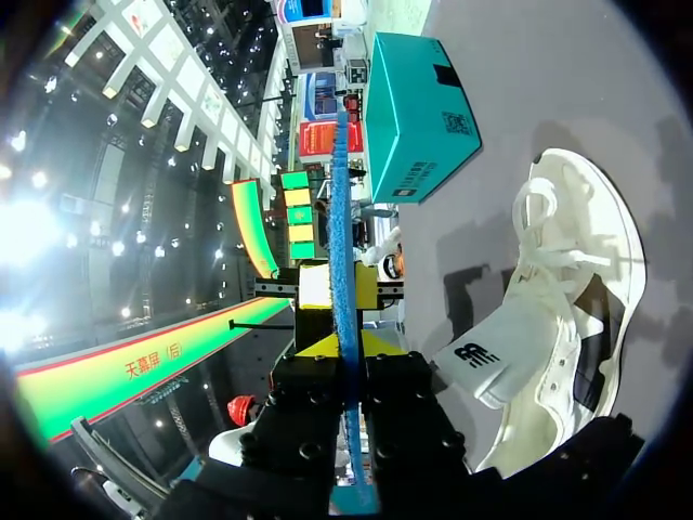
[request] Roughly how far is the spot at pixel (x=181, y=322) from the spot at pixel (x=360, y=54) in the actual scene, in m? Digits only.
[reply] 8.19
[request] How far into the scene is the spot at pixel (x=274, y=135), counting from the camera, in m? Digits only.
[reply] 7.81
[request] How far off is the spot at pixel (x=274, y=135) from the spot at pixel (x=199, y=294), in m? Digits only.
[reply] 6.30
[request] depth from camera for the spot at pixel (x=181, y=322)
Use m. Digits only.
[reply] 4.60
